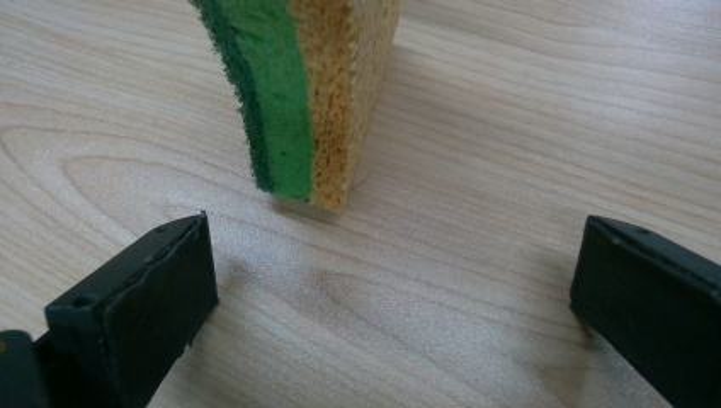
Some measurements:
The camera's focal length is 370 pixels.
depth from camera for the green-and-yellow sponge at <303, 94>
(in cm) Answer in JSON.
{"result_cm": 6.9}
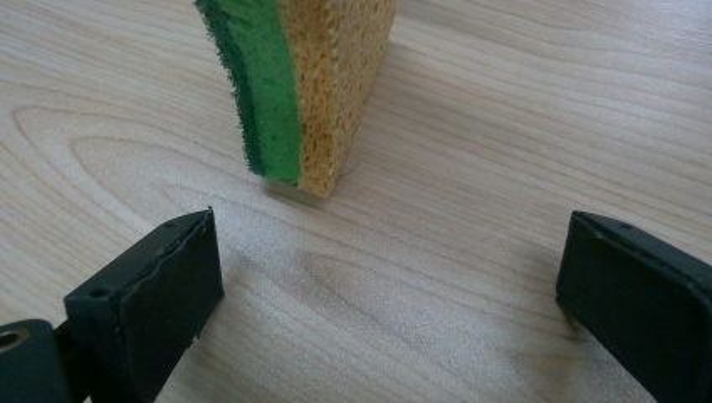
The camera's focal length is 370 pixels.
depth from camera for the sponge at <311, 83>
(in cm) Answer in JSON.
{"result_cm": 7.2}
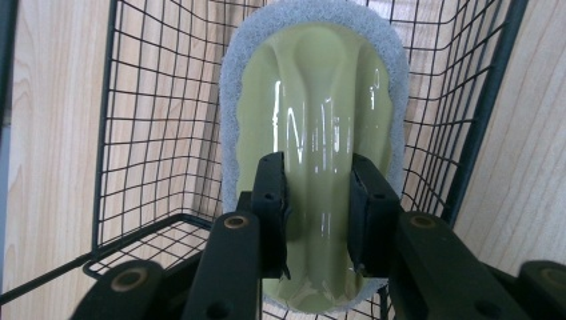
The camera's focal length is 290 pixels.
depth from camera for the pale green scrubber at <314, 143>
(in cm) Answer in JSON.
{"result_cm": 8.6}
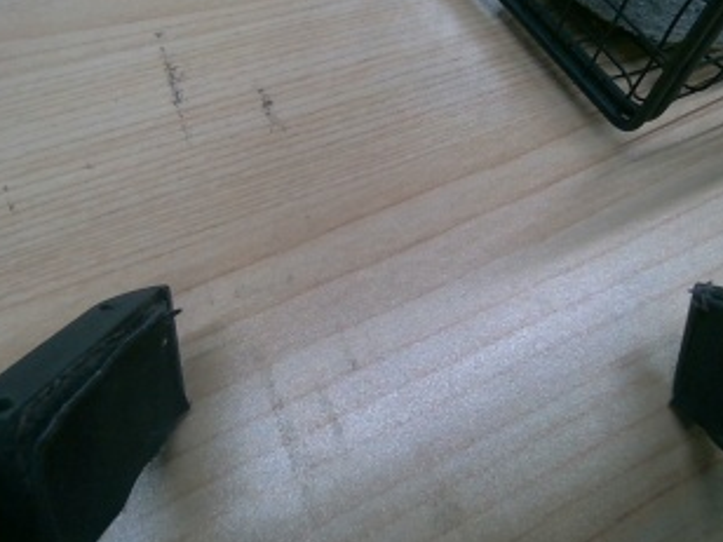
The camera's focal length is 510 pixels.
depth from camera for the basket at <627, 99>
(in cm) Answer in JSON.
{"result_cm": 11.0}
